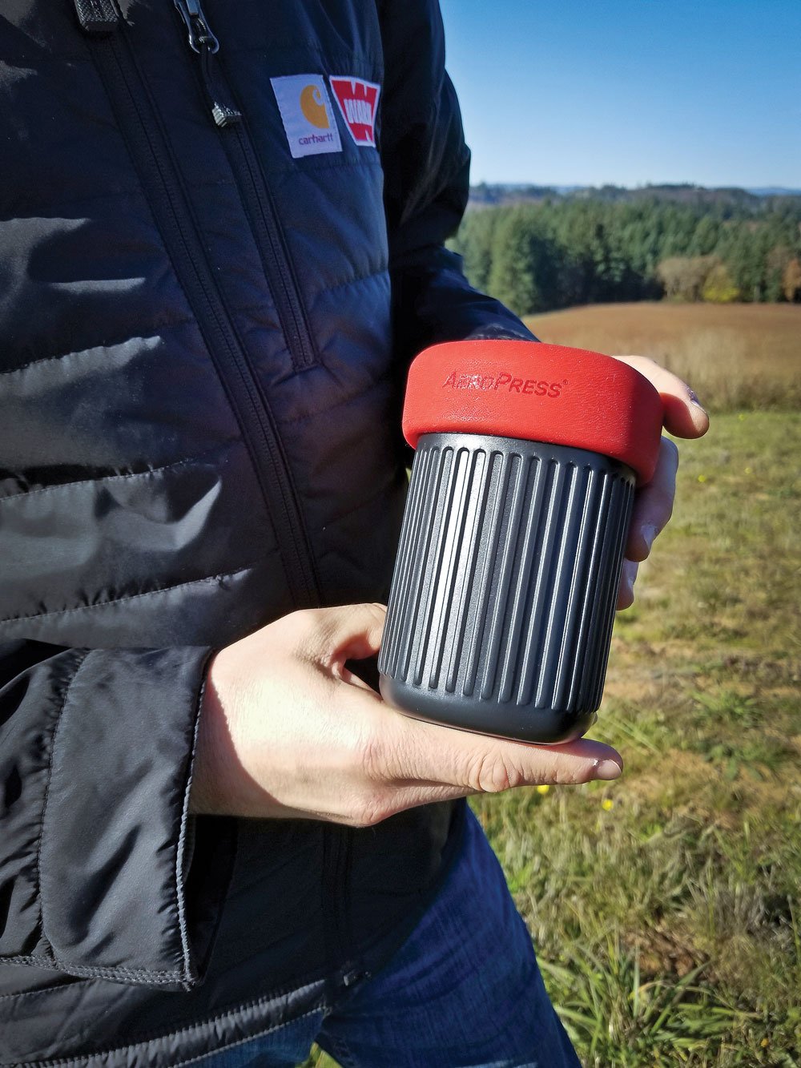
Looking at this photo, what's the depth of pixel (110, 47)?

39.3 cm

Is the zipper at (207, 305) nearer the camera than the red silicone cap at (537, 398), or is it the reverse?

the red silicone cap

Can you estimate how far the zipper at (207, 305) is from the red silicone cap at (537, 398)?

14.9 cm

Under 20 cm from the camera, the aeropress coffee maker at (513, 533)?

no

